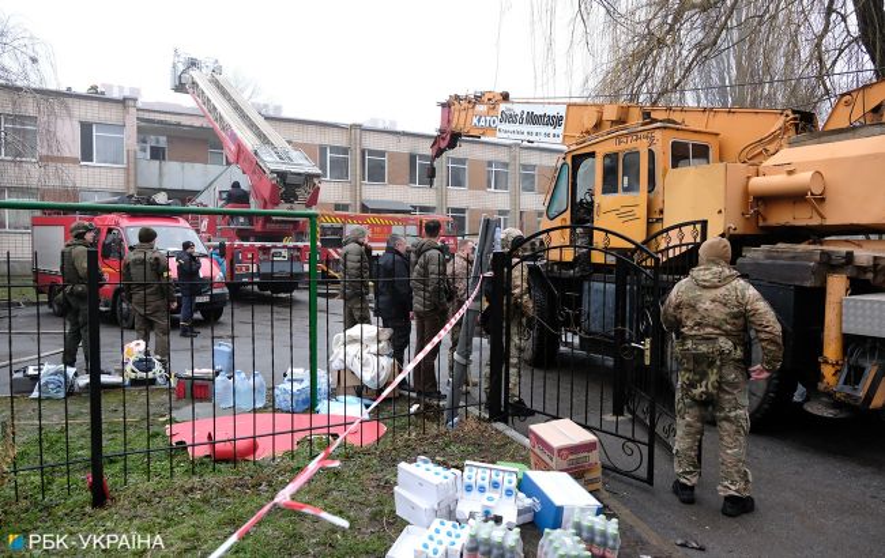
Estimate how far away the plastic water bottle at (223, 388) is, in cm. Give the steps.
Edges: (223, 372), (223, 409)
Real size ≈ 36.0 cm
Apparent size = 409 - 372 = 37 px
Focal length ≈ 640 px
Distance = focal length · real size / apparent size = 640 · 36.0 / 37 = 622.7 cm
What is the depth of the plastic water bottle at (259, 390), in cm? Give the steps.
Edges: (258, 371), (260, 408)
Real size ≈ 37.3 cm
Apparent size = √((260 - 258)² + (408 - 371)²) = 37 px
Distance = focal length · real size / apparent size = 640 · 37.3 / 37 = 645.2 cm
